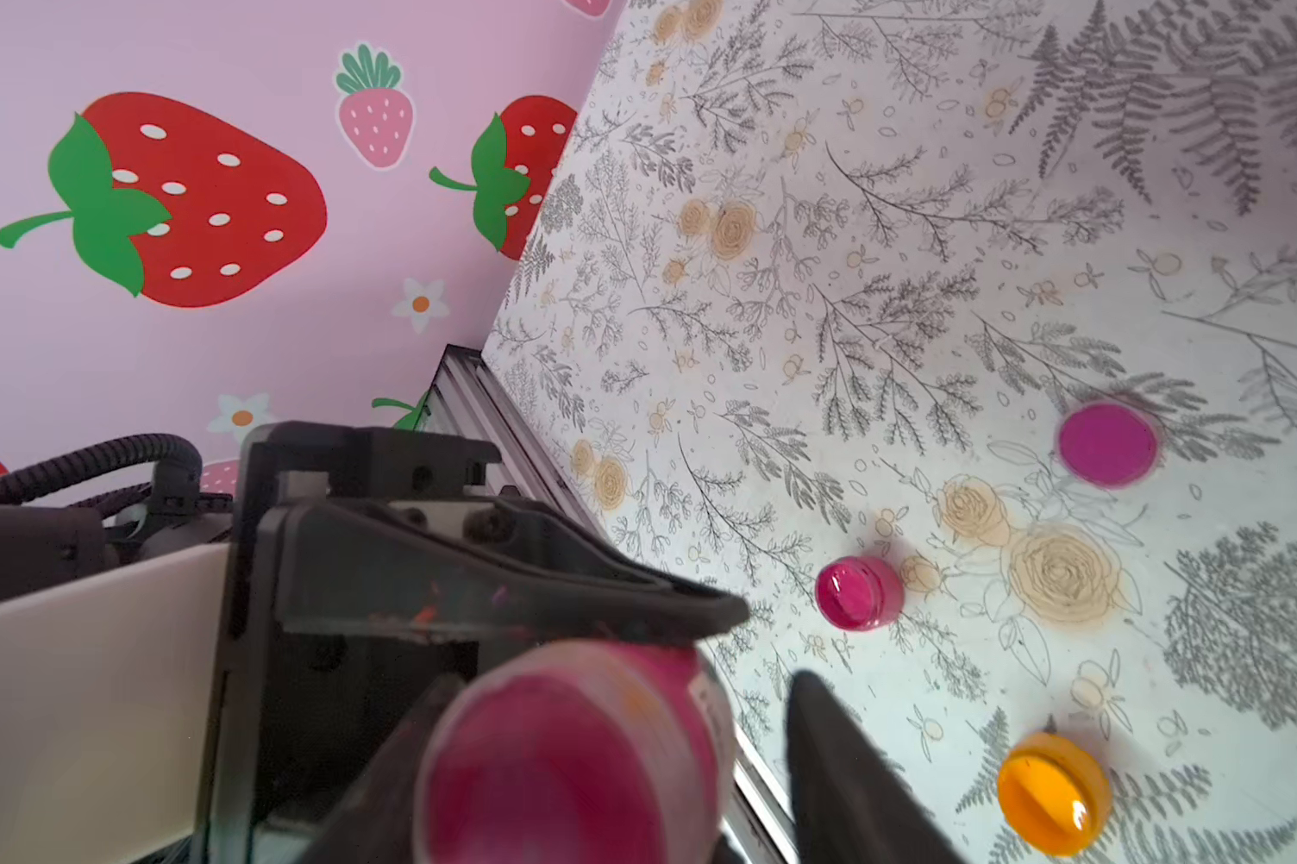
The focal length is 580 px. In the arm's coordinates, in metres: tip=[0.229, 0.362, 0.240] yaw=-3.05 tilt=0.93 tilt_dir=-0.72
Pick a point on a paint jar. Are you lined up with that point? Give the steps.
Paint jar: pixel (1049, 785)
Spot straight below the gripper: (979, 568)
Offset right in the image ~ 0.024 m
Offset up in the image ~ -0.071 m
Image right, in the arm's axes = (cos(yaw), sin(yaw)) = (cos(-3.05), sin(-3.05)) = (-0.996, -0.091)
Image up, in the arm's axes = (-sin(yaw), cos(yaw)) = (0.091, -0.996)
Move = offset right * image right + offset up * image up = 0.024 * (-0.996, -0.091) + (-0.071) * (0.091, -0.996) = (-0.030, 0.069) m
Goal = tip + move = (0.229, 0.362) + (-0.030, 0.069) = (0.199, 0.431) m
Distance to move = sqrt((-0.030)**2 + 0.069**2) = 0.075 m
Lined up (within 0.02 m)? 0.075 >= 0.02, so no
